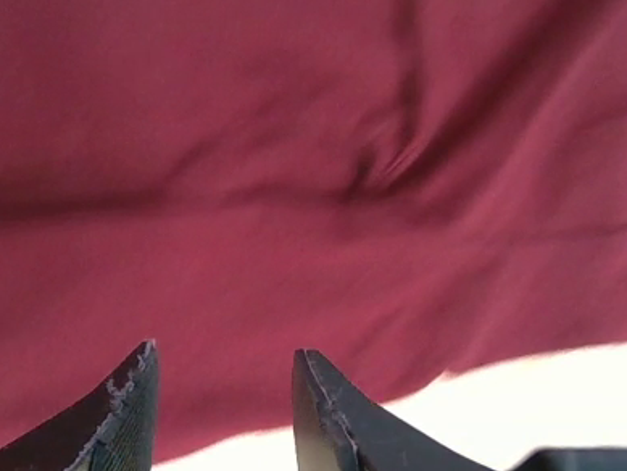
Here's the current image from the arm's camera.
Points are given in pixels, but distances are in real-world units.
Straight-line distance, pixel (600, 413) to pixel (139, 279): 0.336 m.
Straight-line distance, pixel (247, 120) to the maroon cloth at (211, 133): 0.014 m.
Straight-line distance, pixel (8, 370) to pixel (598, 215): 0.297 m.
